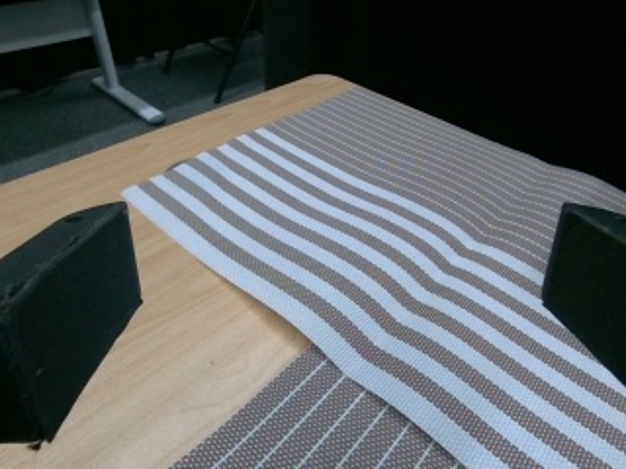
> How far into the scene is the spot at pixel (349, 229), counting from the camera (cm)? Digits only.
30.6
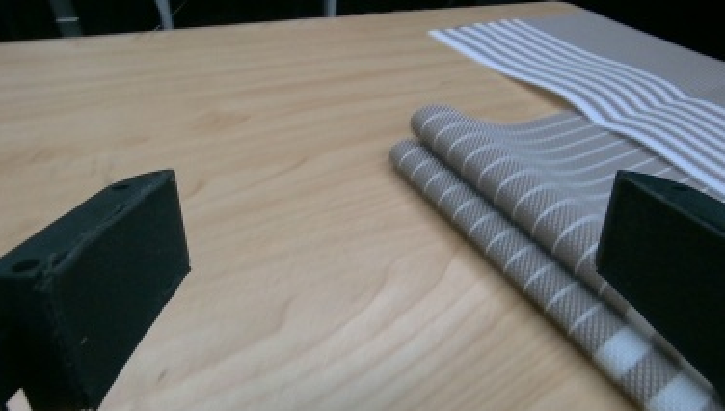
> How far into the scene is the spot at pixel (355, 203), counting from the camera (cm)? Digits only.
24.2
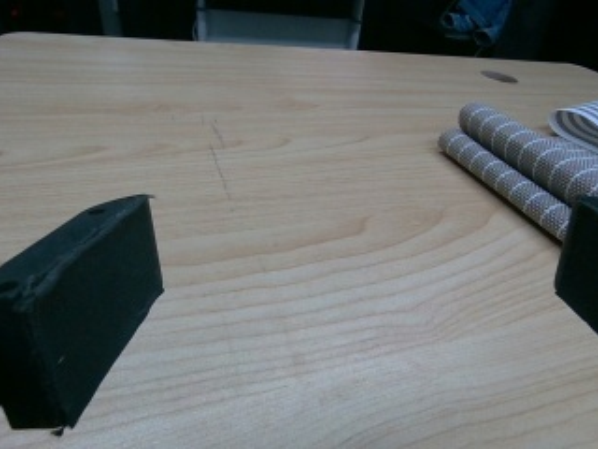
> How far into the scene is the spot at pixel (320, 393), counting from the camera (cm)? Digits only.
13.9
